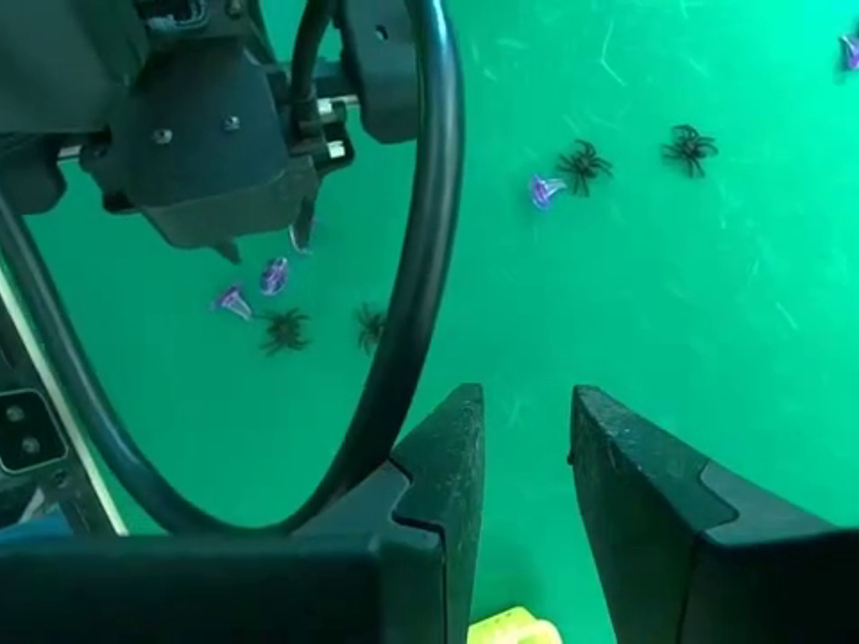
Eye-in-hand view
Viewed in portrait after an anticlockwise quarter-turn, does the black spider @ (689, 149) lie toward the top or bottom?
Answer:
top
To drag the black spider @ (689, 149) away from the centre of the photo, which way should it be pulled, left or right?
Answer:
right
